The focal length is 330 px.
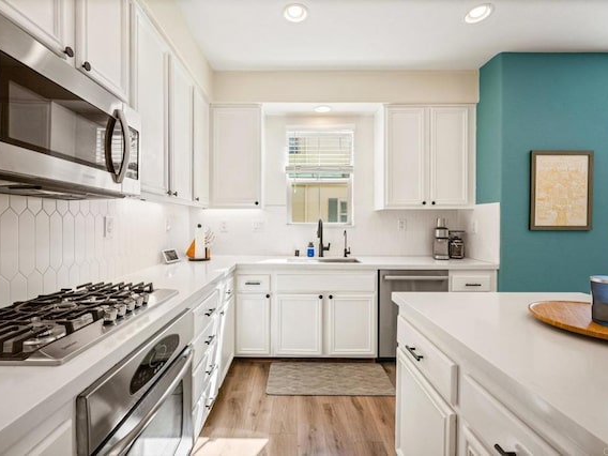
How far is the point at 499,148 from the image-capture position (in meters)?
2.86

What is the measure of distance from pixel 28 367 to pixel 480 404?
1.10 m

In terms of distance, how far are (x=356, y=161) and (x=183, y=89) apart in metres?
1.85

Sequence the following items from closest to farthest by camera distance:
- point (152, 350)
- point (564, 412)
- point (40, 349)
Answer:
point (564, 412) < point (40, 349) < point (152, 350)

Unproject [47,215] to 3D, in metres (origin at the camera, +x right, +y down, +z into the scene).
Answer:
(-1.10, -0.05, 1.39)

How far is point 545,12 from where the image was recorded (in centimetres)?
234

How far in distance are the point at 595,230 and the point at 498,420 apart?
2.88m

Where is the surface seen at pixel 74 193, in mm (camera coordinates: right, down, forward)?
(-829, -126, 1177)

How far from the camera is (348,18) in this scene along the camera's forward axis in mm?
2344

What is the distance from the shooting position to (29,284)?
1295mm

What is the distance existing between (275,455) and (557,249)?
2731 mm

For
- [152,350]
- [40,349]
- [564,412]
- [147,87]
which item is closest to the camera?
[564,412]

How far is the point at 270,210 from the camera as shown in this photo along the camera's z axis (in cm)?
348

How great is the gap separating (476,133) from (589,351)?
276 centimetres

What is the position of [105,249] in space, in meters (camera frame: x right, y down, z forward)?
(-1.12, 0.12, 1.85)

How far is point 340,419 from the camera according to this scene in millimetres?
2117

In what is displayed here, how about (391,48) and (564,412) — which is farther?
(391,48)

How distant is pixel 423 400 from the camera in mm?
1276

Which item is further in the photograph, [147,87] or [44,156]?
[147,87]

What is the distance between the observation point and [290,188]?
3.51 m

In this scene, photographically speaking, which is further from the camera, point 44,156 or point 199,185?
point 199,185

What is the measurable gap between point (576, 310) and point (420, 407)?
2.13 feet

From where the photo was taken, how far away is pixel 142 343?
1051 millimetres
